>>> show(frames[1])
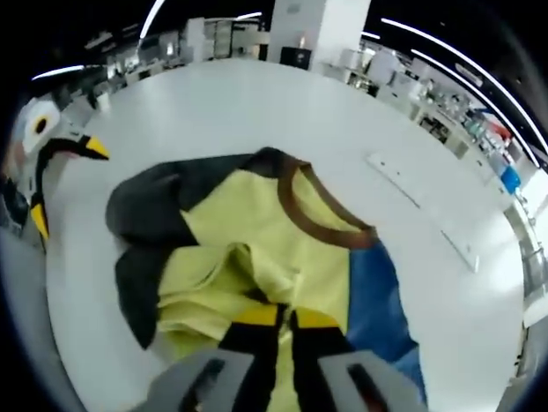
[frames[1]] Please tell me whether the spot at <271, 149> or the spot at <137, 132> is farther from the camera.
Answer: spot at <137, 132>
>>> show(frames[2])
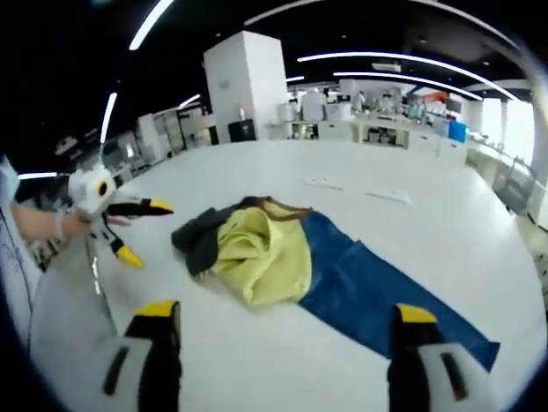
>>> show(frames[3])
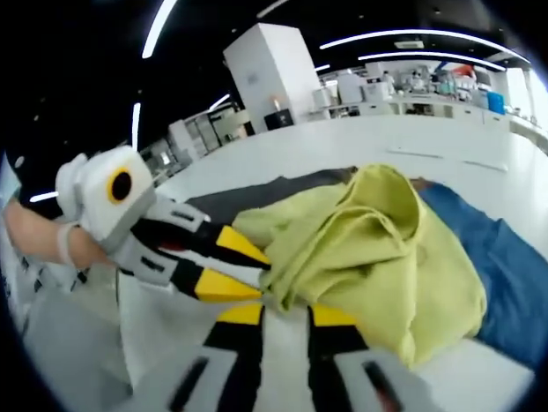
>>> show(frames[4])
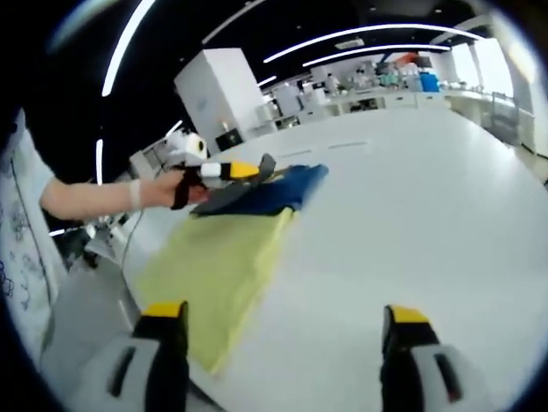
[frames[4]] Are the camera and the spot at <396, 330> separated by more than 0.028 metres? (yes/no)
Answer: yes
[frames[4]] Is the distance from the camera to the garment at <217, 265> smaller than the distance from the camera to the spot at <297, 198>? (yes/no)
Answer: yes
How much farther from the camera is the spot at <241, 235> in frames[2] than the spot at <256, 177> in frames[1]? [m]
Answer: 0.047
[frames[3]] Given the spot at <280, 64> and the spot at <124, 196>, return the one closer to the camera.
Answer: spot at <124, 196>
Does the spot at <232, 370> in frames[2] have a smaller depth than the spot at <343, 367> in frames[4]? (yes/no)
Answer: no
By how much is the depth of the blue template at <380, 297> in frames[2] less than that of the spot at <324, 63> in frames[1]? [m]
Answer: 1.744
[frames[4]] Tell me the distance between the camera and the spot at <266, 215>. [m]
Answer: 0.316
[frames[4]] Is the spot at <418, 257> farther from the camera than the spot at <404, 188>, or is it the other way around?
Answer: spot at <404, 188>
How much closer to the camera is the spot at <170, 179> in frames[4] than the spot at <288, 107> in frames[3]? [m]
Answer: 2.163
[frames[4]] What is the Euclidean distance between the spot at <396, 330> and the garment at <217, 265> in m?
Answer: 0.246
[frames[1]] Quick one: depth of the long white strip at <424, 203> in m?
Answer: 0.244
